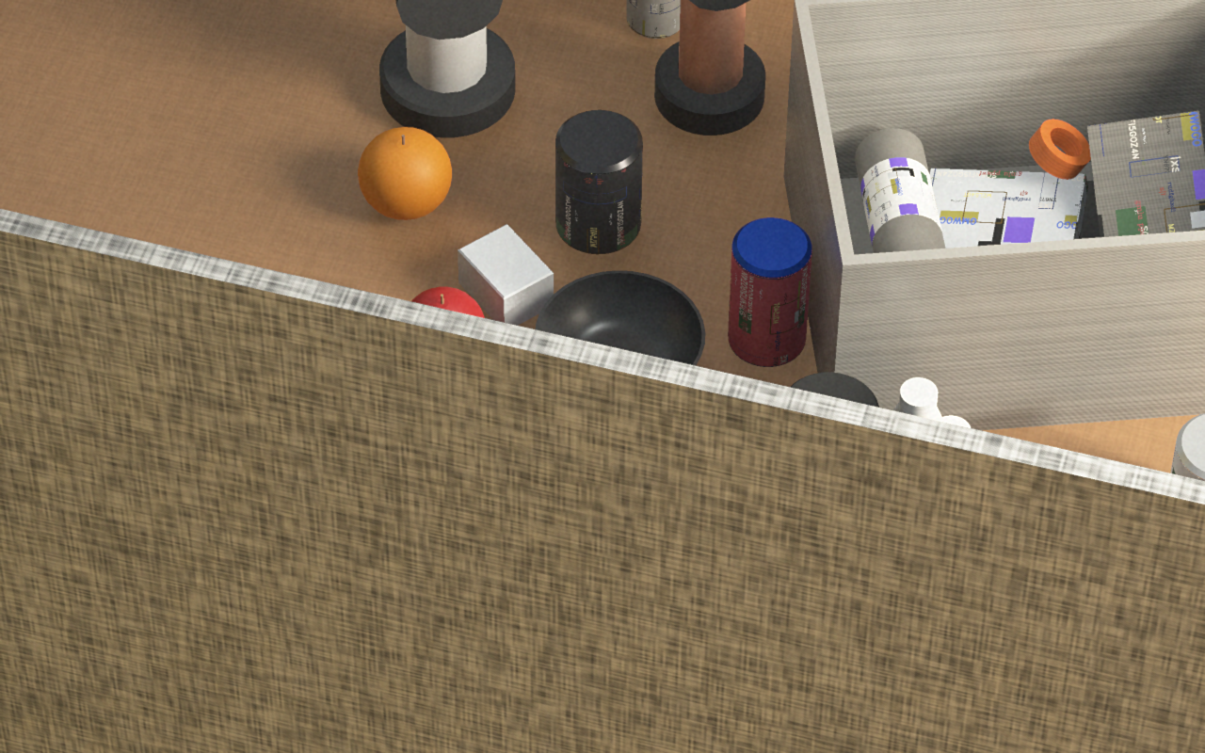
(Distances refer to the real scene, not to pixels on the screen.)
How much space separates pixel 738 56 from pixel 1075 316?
1.467ft

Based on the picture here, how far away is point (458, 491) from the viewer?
3.043 m

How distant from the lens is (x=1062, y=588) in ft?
9.592

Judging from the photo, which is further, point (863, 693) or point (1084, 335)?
point (1084, 335)

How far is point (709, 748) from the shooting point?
10.504 ft

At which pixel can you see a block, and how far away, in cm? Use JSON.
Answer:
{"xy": [505, 277], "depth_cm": 343.2}

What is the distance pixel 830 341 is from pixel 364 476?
0.458 meters

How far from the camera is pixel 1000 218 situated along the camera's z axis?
346.4 centimetres

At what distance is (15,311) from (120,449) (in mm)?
156

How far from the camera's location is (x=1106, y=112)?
353.1cm

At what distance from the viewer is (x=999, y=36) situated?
3446 millimetres

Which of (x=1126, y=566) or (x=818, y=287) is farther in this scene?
(x=818, y=287)

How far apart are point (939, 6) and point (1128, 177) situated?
0.701ft

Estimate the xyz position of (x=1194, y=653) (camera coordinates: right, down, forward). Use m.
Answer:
(0.426, 0.199, 2.936)

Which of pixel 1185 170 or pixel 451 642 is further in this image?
pixel 1185 170

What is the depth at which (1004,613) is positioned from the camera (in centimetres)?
296.4

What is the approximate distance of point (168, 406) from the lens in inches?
120.74

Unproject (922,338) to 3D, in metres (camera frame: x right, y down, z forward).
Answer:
(0.257, -0.031, 3.287)
